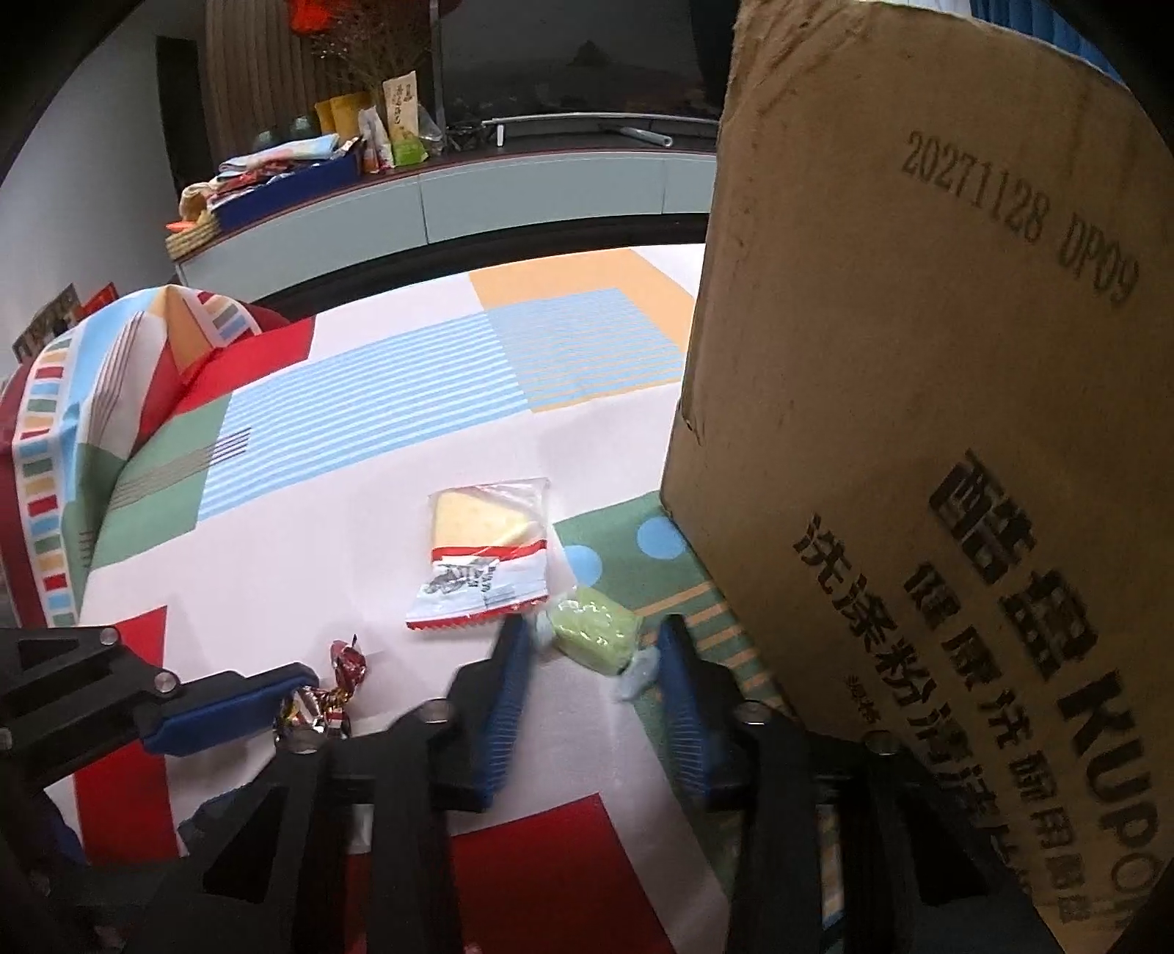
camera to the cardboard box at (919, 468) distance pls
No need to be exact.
About 5 centimetres.
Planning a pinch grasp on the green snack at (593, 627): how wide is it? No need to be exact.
About 3 centimetres.
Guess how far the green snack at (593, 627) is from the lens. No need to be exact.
About 12 centimetres.
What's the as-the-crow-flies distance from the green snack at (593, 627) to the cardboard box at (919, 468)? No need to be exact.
About 9 centimetres.
